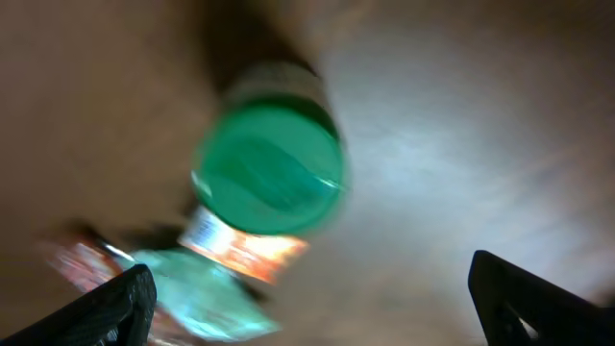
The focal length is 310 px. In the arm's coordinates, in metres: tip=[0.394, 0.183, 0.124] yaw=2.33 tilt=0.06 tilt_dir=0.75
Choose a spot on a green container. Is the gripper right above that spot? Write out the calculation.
Green container: at (270, 169)
Where the gripper would land: (305, 209)
Offset right in the picture ≈ -0.014 m
Offset up in the picture ≈ 0.019 m
Picture right, in the arm's axes = (cos(yaw), sin(yaw)) = (cos(2.33), sin(2.33)) = (-0.688, 0.725)
Picture up, in the arm's axes = (-sin(yaw), cos(yaw)) = (-0.725, -0.688)
Move = offset right × picture right + offset up × picture up = -0.014 × (-0.688, 0.725) + 0.019 × (-0.725, -0.688) = (-0.004, -0.023) m
New position = tip + move = (0.394, 0.183) + (-0.004, -0.023) = (0.390, 0.160) m
Distance to move = √((-0.004)² + (-0.023)²) = 0.023 m
Lined up (within 0.02 m)? 0.023 ≥ 0.02, so no
